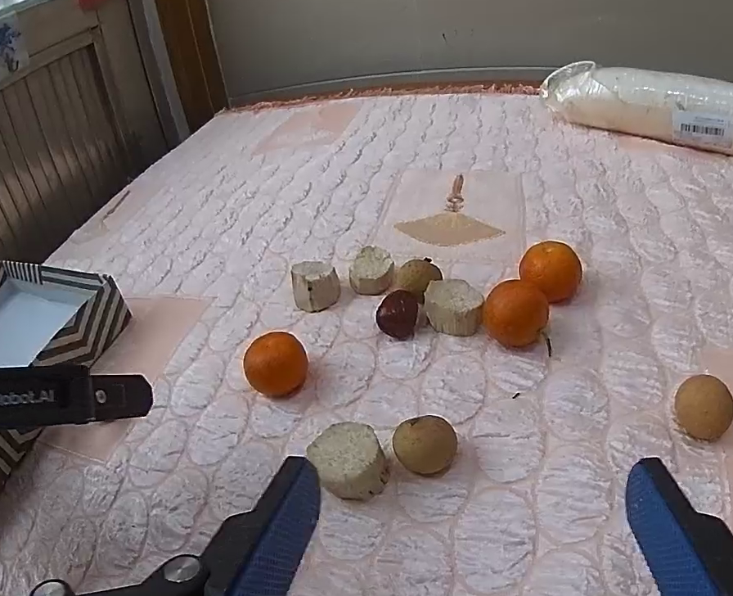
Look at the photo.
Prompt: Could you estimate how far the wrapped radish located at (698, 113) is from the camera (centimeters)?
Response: 35.2

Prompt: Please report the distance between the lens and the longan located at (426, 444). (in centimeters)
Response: 19.0

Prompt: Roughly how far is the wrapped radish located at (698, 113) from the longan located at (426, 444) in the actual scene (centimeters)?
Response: 38.1

